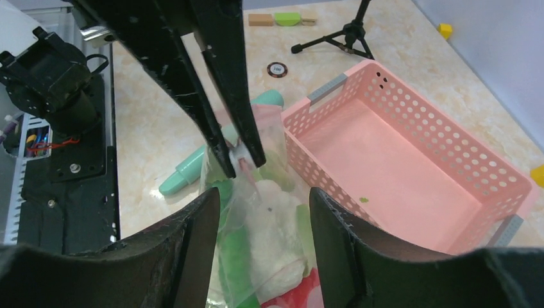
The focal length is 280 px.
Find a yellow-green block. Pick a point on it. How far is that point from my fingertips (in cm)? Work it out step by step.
Where the fingertips would meet: at (264, 194), depth ~ 14.9 cm
Yellow-green block: at (288, 19), depth ~ 59.4 cm
Ahead = object depth - fingertip depth = 59.4 - 14.9 = 44.5 cm
Right of the fingertips ~ 3.9 cm
Down from the fingertips ~ -31.4 cm
Distance = sqrt(ahead**2 + right**2 + down**2) = sqrt(44.5**2 + 3.9**2 + (-31.4)**2) = 54.6 cm
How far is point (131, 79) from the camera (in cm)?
49.4
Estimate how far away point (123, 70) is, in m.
0.502
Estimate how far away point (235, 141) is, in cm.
13.2
